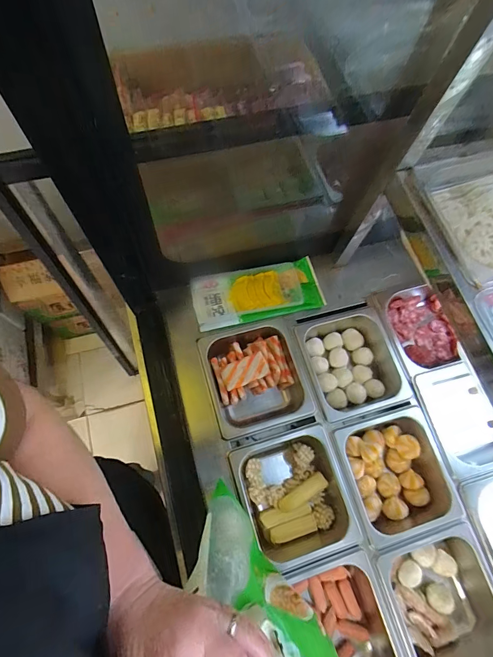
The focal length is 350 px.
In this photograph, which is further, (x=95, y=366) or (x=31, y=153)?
(x=95, y=366)

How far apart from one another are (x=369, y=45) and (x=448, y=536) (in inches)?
37.98

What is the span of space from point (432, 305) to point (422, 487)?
1.157ft

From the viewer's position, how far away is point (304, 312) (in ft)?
2.08

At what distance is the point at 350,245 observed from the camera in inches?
24.61

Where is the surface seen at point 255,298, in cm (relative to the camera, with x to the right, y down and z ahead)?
(1.6, -5.2, 61.4)

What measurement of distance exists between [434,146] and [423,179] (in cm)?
5.7

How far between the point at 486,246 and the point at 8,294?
1.20 meters

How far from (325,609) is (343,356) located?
1.278 ft

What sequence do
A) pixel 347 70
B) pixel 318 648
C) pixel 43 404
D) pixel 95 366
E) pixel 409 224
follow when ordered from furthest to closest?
pixel 95 366 > pixel 347 70 > pixel 409 224 > pixel 318 648 > pixel 43 404

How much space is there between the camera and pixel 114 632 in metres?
0.25

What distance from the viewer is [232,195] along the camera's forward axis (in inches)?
30.88

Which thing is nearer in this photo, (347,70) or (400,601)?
(400,601)

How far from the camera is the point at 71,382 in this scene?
4.483 ft

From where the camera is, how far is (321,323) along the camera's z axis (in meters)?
0.62

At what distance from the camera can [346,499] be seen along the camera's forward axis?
0.53m

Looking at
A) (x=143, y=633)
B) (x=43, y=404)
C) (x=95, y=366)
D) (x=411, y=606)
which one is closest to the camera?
(x=143, y=633)

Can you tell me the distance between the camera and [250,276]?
0.63 m

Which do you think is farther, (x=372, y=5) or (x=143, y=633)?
(x=372, y=5)

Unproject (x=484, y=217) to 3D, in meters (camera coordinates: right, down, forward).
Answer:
(0.318, -0.149, 0.471)

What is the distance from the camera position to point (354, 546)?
49.9 centimetres

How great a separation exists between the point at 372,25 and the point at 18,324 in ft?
4.23

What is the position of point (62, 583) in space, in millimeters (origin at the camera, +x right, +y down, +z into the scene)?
(-110, 152, 209)
